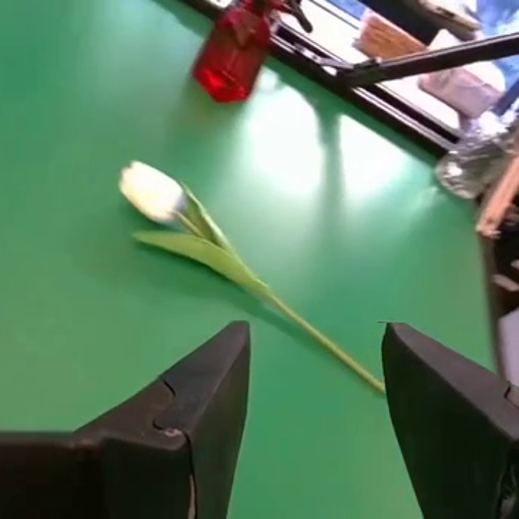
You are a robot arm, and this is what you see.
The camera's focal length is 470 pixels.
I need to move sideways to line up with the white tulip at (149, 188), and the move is 9.0 centimetres to the left.
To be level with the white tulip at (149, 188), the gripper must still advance 23.1 centimetres.
